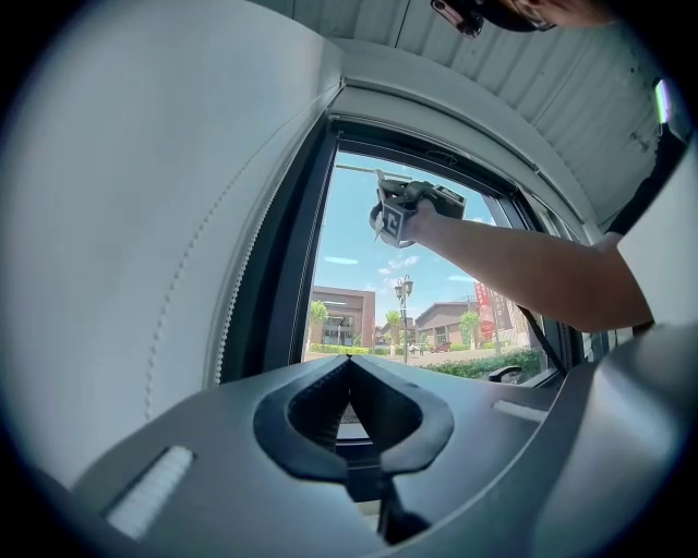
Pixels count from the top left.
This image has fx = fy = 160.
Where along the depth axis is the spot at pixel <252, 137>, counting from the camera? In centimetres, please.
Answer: Around 13.7 cm.
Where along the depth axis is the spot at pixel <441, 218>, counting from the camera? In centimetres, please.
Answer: Around 22.3 cm.
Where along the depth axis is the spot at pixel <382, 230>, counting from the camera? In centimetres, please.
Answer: Around 27.0 cm.
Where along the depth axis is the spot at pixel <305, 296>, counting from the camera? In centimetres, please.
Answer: Around 22.1 cm.
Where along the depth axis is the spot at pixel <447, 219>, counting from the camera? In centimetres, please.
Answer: Around 21.7 cm.
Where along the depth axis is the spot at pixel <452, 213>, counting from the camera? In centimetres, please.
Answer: Around 24.9 cm.
